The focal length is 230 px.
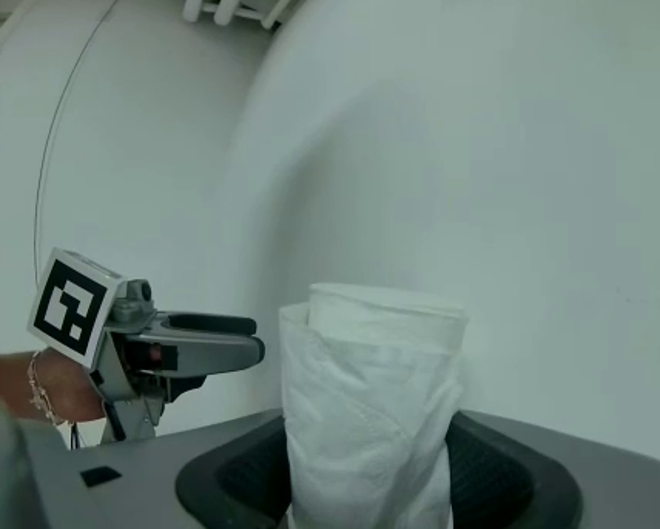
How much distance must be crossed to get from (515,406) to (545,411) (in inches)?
0.59

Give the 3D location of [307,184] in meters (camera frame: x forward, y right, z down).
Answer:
(0.287, -0.029, -0.099)

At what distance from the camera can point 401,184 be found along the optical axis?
163mm

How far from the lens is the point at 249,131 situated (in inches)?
26.05

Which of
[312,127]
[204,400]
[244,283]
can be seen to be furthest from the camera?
[204,400]

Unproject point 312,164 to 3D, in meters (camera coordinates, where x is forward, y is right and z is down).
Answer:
(0.286, -0.024, -0.125)

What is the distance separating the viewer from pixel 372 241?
0.592ft

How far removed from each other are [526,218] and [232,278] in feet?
1.788

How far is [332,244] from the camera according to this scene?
0.741 feet

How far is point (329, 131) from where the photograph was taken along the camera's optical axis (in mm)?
265

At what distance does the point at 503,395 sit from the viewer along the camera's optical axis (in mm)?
86

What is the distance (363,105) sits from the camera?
0.716 ft

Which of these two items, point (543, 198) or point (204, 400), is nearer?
point (543, 198)

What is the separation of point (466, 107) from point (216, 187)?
101.8cm

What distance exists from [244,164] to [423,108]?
0.566 m

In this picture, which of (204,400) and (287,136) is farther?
(204,400)

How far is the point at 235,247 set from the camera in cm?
53.4

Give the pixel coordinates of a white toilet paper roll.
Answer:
(375, 426)
